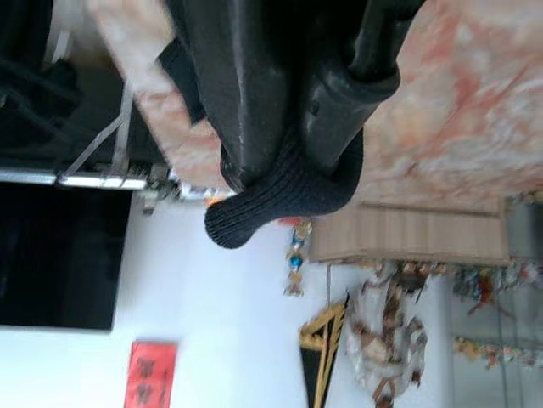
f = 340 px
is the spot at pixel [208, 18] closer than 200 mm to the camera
yes
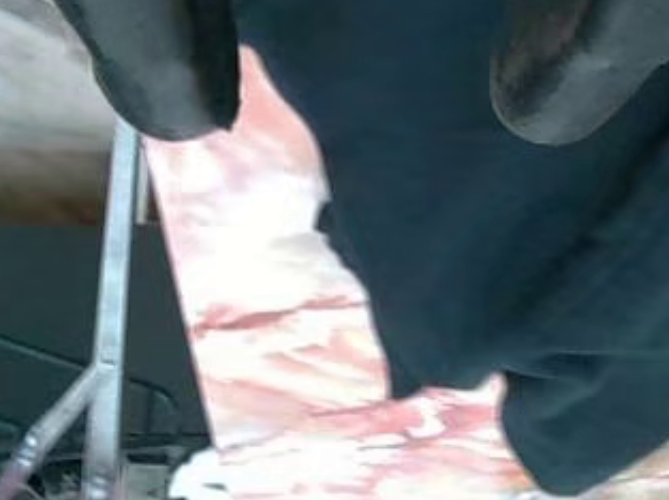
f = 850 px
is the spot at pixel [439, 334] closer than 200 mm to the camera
no
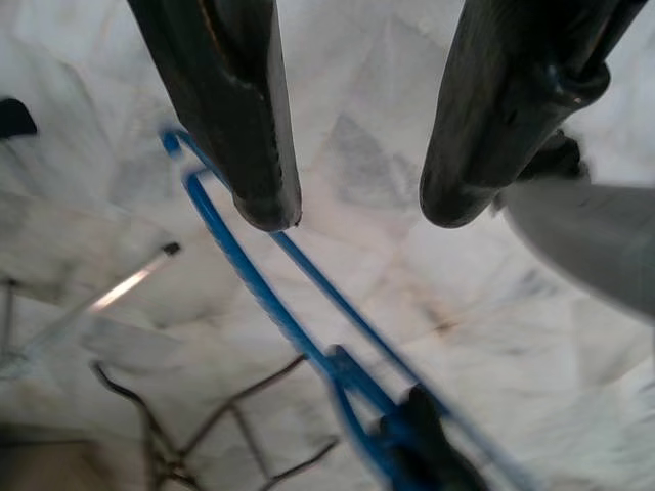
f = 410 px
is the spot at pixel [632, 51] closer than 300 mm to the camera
no
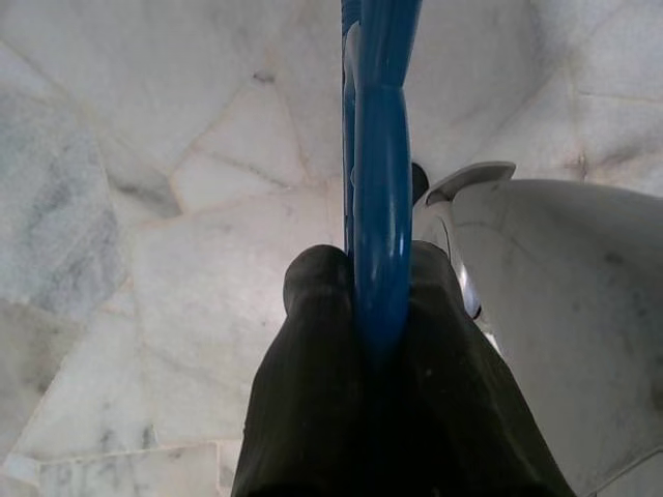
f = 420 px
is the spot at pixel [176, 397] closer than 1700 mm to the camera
yes
